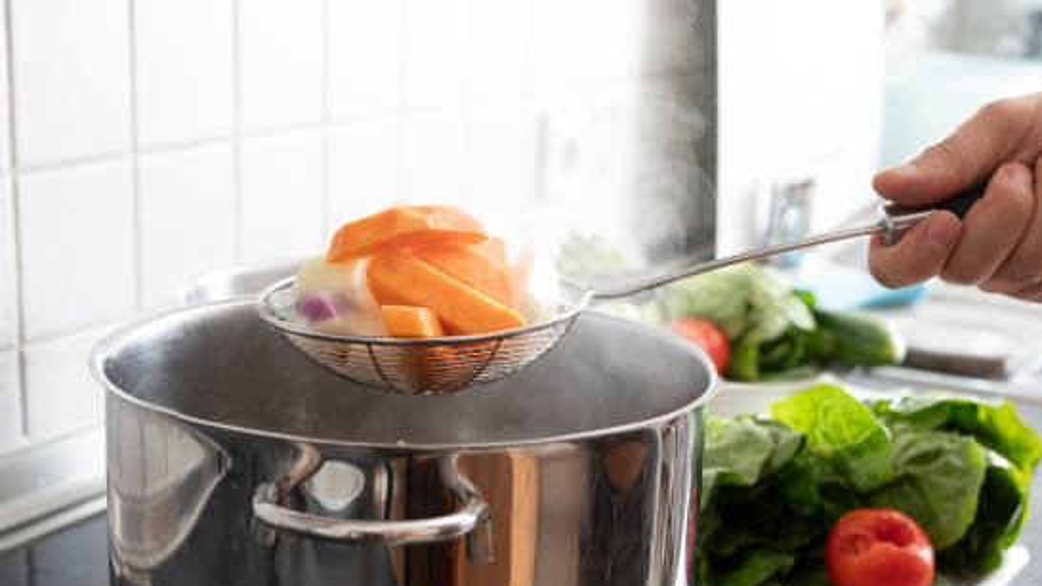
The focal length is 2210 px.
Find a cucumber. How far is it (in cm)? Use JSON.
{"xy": [854, 338], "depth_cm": 189.4}
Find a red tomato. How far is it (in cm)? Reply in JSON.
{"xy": [878, 560], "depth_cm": 130.2}
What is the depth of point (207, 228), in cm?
148.4
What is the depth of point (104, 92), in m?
1.374
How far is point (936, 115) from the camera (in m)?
2.590
